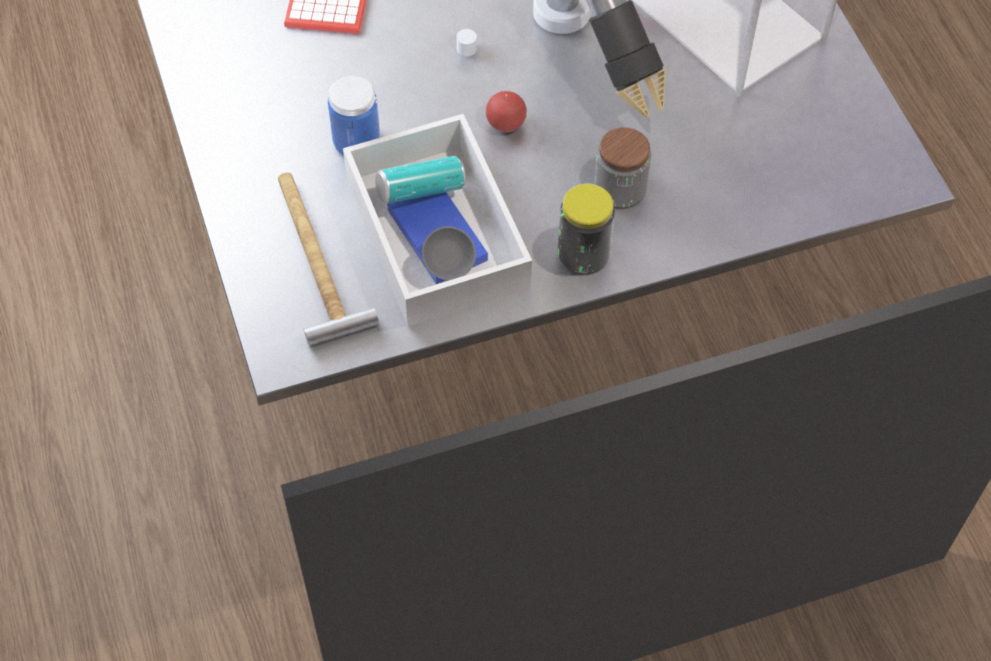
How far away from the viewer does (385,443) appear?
3.176 metres

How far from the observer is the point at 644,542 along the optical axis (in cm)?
249.2

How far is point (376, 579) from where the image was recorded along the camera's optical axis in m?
2.274

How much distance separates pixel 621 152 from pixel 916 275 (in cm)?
113.3

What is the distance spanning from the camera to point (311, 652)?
9.680ft

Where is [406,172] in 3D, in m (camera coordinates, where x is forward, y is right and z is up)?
(2.504, -0.138, 0.244)

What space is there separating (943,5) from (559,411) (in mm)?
2166

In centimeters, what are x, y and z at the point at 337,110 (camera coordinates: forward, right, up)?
(253.7, -24.7, 34.4)

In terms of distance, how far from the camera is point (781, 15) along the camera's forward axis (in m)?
2.787

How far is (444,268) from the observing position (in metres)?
2.480

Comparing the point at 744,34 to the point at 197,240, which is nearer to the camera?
the point at 744,34

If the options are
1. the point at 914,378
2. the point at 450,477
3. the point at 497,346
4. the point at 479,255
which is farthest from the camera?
the point at 497,346

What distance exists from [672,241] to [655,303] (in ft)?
2.663

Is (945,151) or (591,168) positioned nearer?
(591,168)

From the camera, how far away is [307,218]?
99.96 inches

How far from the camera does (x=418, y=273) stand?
2.507 m

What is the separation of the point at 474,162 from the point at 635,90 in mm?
276
